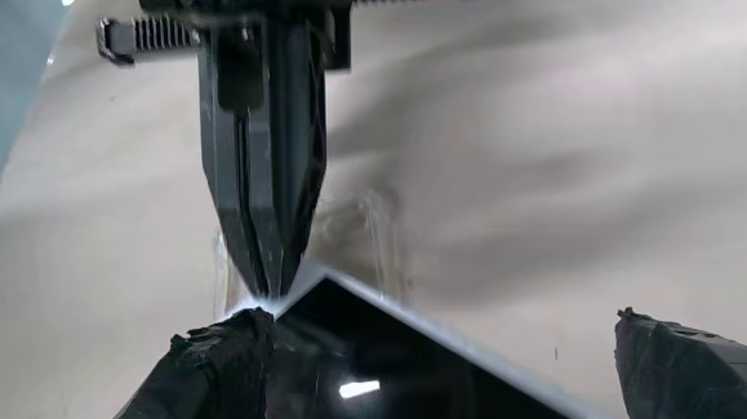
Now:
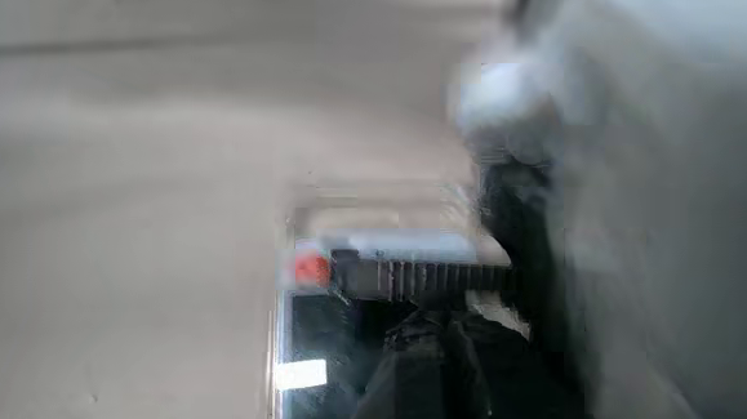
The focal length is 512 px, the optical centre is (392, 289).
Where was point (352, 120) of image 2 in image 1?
hidden
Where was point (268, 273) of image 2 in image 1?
[208, 290]
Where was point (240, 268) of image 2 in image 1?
[186, 289]
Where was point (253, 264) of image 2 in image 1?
[196, 284]
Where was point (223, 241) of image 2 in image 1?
[174, 268]
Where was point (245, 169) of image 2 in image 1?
[196, 206]
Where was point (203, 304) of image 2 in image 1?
[156, 323]
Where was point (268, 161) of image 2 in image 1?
hidden
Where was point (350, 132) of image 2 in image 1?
hidden
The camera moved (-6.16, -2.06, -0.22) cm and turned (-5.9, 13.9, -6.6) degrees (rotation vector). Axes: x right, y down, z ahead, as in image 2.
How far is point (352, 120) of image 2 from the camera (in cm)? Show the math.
Same point in image 1: hidden, so can't triangulate
Depth ~ 16.8 cm
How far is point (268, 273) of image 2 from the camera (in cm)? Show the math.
Same point in image 1: (208, 290)
Lens distortion: small
Corrected for the turn = (208, 290) rotated by (5.9, -13.9, 6.6) degrees = (54, 202)
Shift in x = 54 - 268 = -214 px
Pixels from centre = 54 - 392 = -338 px
Depth = (focal length * move right - pixels from centre * move ahead) / shift = (512 * (-6.16) - (-338) * (-0.22)) / (-214) = (-3153.92 - 74.36) / (-214) = -3228.28 / (-214) = 15.1 cm
